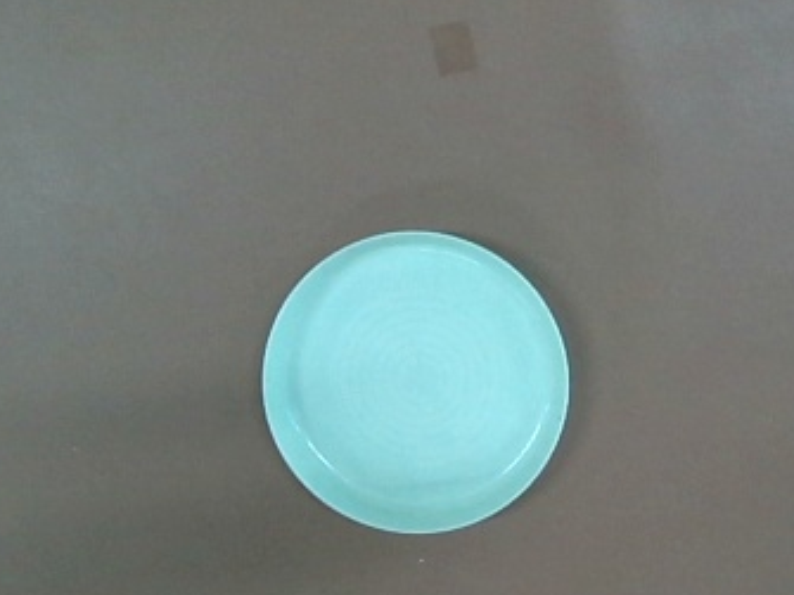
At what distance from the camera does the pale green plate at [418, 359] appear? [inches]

22.3in.

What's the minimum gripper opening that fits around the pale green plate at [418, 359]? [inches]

7.3in.

